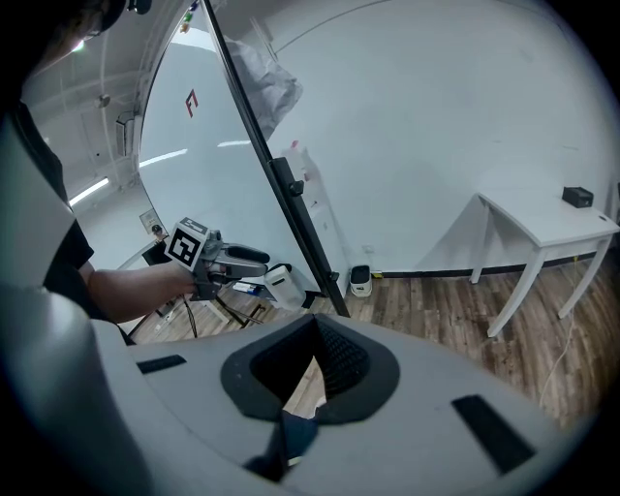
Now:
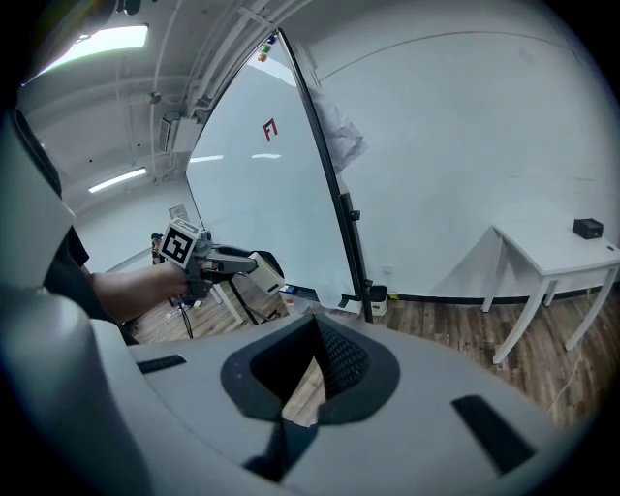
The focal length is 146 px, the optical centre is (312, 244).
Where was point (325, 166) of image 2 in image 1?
[247, 126]
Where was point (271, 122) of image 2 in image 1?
[192, 94]
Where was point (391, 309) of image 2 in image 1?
[377, 288]
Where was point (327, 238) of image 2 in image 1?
[272, 224]
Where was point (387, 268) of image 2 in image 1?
[368, 247]
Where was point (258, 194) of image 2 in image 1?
[194, 183]
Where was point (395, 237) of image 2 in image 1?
[373, 214]
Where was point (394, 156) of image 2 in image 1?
[363, 124]
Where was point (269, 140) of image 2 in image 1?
[192, 116]
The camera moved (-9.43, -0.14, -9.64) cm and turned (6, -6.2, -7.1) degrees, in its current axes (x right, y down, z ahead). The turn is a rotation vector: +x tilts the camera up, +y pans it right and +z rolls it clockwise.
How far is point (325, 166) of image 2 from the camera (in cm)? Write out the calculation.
Same point in image 1: (247, 126)
Lens distortion: too large to triangulate
Depth by eye ≈ 32.8 cm
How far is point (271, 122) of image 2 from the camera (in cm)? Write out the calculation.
Same point in image 1: (192, 94)
Lens distortion: too large to triangulate
Depth by eye ≈ 34.8 cm
